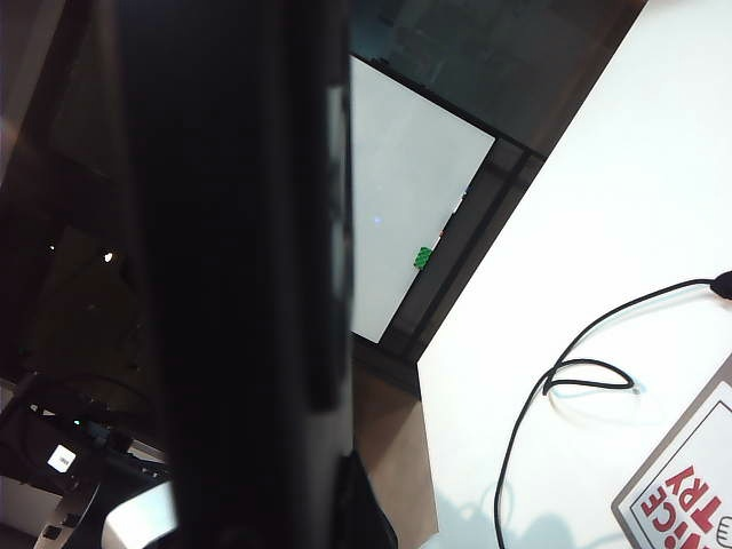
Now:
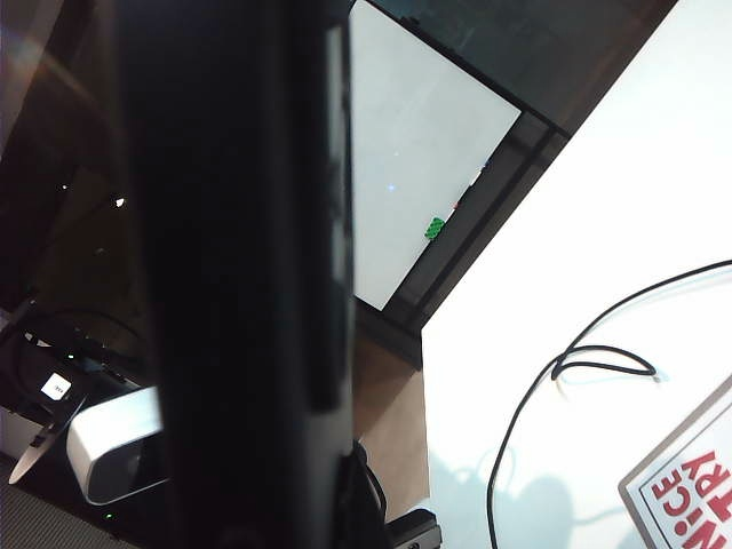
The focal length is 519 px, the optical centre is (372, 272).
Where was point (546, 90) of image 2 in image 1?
[517, 116]
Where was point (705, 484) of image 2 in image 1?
[687, 498]
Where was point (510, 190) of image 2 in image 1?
[493, 214]
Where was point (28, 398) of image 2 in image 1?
[36, 472]
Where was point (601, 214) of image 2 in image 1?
[574, 239]
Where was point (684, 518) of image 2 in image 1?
[672, 533]
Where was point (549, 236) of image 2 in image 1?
[529, 262]
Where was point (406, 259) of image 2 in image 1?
[398, 289]
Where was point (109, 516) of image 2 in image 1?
out of view
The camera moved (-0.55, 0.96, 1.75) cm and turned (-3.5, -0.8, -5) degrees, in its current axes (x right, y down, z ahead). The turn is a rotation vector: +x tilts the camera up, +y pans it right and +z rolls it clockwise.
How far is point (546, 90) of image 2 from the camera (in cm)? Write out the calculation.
Same point in image 1: (517, 116)
Lens distortion: small
Corrected for the turn = (517, 116) rotated by (3.5, 0.8, 5) degrees = (543, 94)
Disparity in y = 94 - 90 = 4 px, too small to triangulate
Estimated depth ≈ 260.9 cm
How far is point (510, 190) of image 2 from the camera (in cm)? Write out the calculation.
Same point in image 1: (493, 214)
Lens distortion: small
Corrected for the turn = (493, 214) rotated by (3.5, 0.8, 5) degrees = (508, 193)
Disparity in y = 193 - 190 = 3 px, too small to triangulate
Estimated depth ≈ 245.2 cm
